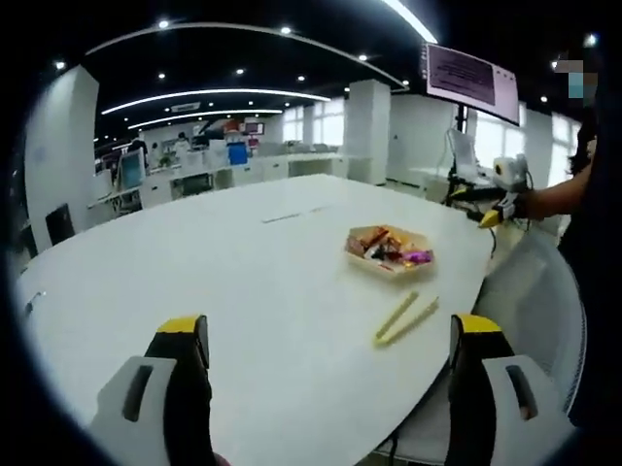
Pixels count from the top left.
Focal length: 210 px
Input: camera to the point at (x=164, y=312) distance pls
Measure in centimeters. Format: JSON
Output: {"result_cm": 25.0}
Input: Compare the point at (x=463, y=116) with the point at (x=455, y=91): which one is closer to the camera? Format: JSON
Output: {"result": "point at (x=455, y=91)"}
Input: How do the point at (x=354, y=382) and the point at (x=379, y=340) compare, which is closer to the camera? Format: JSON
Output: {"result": "point at (x=354, y=382)"}
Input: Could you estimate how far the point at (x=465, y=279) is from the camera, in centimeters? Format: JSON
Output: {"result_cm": 35.8}
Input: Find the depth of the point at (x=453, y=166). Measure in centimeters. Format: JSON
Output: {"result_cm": 95.0}
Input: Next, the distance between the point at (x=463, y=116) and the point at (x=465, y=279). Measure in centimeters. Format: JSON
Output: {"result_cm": 97.5}
